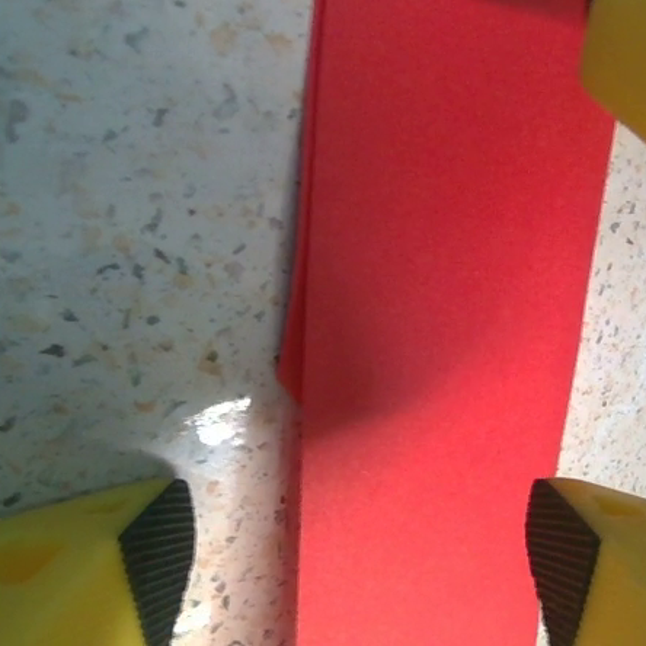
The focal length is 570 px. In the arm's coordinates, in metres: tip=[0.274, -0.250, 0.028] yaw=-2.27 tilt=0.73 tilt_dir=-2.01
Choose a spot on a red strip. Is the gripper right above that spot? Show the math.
Red strip: pixel (453, 312)
Spot straight below the gripper: (299, 459)
Offset right in the picture ≈ 0.038 m
Offset up in the picture ≈ 0.022 m
Picture right, in the arm's axes = (cos(yaw), sin(yaw)) = (cos(-2.27), sin(-2.27)) = (-0.644, -0.765)
Picture up, in the arm's axes = (-sin(yaw), cos(yaw)) = (0.765, -0.644)
Move = offset right × picture right + offset up × picture up = 0.038 × (-0.644, -0.765) + 0.022 × (0.765, -0.644) = (-0.008, -0.043) m
New position = tip + move = (0.274, -0.250) + (-0.008, -0.043) = (0.266, -0.293) m
Distance to move = √((-0.008)² + (-0.043)²) = 0.044 m
Lined up (within 0.02 m)? 0.044 ≥ 0.02, so no
